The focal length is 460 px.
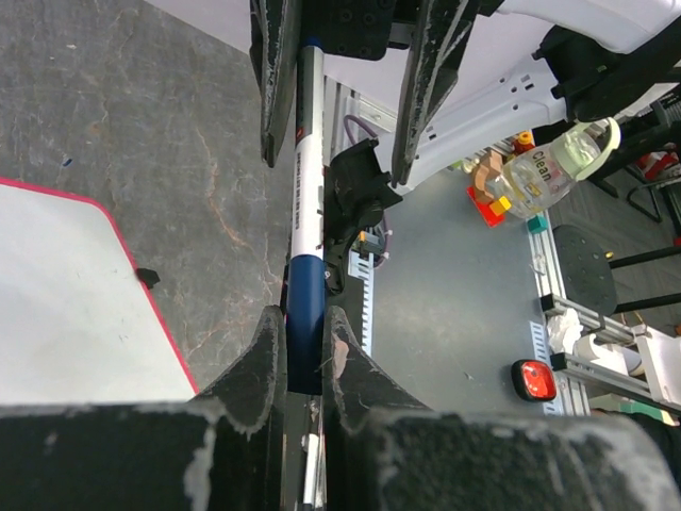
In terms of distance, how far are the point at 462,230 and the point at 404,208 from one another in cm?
13.2

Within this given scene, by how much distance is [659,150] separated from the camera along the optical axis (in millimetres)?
3866

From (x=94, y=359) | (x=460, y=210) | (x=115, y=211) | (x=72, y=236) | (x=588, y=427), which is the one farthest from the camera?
(x=460, y=210)

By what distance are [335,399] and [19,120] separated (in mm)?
556

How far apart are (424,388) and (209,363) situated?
0.982ft

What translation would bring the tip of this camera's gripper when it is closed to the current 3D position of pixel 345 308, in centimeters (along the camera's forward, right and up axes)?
(46.3, 1.6, -5.1)

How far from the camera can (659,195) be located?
4135mm

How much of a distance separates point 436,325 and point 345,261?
0.175 metres

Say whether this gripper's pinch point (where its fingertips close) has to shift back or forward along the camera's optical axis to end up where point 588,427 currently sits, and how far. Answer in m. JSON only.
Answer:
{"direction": "back", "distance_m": 0.111}

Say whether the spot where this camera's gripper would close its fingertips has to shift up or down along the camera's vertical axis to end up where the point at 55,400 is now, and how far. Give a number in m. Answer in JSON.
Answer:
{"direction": "down", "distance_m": 0.072}

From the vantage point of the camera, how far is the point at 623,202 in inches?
143.39

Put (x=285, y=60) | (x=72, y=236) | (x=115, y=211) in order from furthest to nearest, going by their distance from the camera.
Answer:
(x=115, y=211), (x=72, y=236), (x=285, y=60)

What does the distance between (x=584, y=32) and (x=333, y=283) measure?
1.238 ft

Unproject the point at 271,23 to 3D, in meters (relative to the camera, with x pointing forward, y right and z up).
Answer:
(0.152, -0.023, 0.077)

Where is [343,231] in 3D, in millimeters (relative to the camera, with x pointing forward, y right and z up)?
(609, 2, 32)

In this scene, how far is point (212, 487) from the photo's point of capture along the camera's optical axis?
37 mm

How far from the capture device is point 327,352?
0.347 feet

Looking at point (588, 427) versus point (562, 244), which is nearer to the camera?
point (588, 427)

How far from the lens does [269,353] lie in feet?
0.337

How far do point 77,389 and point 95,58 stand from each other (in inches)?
18.01

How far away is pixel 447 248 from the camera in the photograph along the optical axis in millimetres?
789

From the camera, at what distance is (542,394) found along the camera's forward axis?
72.3cm

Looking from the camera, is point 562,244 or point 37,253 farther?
point 562,244

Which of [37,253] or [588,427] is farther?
[37,253]

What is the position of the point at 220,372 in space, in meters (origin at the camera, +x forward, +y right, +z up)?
(0.486, -0.129, -0.125)

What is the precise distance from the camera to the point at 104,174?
506 mm

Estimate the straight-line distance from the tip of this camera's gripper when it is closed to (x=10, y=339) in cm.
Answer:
22.8
